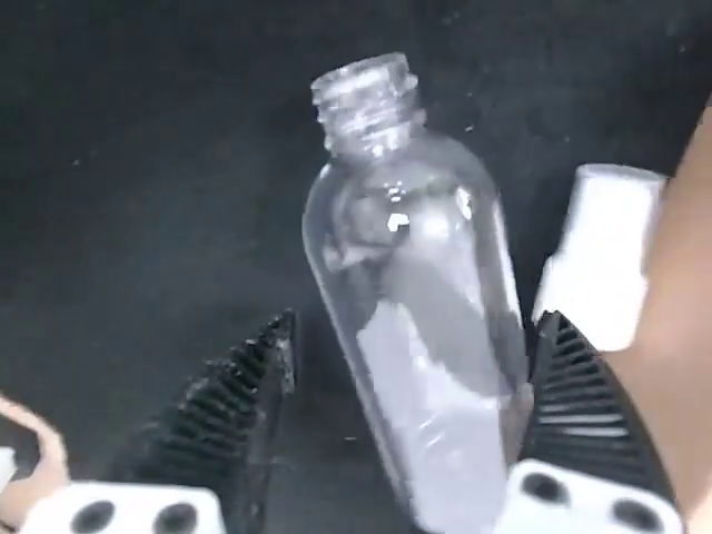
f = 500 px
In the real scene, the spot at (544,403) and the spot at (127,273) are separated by 10.7 cm, point to point.
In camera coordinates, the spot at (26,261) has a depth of 13.4 cm.
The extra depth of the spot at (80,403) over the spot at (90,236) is 2.4 cm.
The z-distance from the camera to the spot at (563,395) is 9.6 cm.
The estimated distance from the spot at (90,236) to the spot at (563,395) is 11.7 cm.
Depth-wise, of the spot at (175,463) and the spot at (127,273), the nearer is the spot at (175,463).
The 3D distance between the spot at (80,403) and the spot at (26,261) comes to 4.8 cm.
